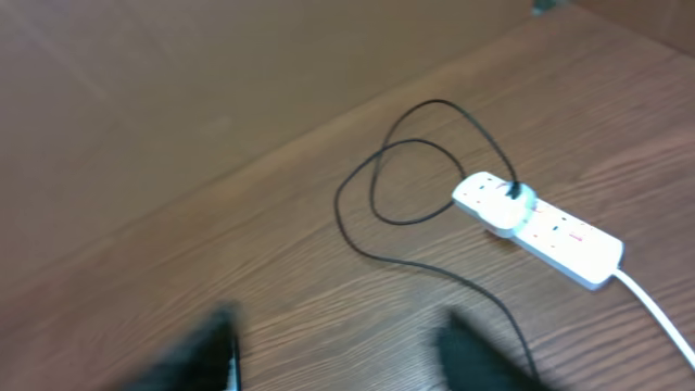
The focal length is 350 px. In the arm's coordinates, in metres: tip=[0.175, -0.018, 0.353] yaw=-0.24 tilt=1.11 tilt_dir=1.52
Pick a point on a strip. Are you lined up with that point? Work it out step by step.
Strip: at (543, 222)
Where the gripper would land if lowered vertically: below the image
Offset right in the image: about 0.135 m
Offset up in the image: about 0.210 m
Image right, in the arm's axes = (cos(yaw), sin(yaw)) = (cos(-0.24), sin(-0.24)) = (0.971, -0.238)
Image up, in the arm's axes = (-sin(yaw), cos(yaw)) = (0.238, 0.971)
Move = offset right * image right + offset up * image up = 0.135 * (0.971, -0.238) + 0.210 * (0.238, 0.971) = (0.181, 0.172) m
New position = tip + move = (0.175, -0.018) + (0.181, 0.172) = (0.356, 0.154) m
Length of the move = sqrt(0.181^2 + 0.172^2) = 0.250 m
Lined up (within 0.02 m)? 0.250 >= 0.02, so no
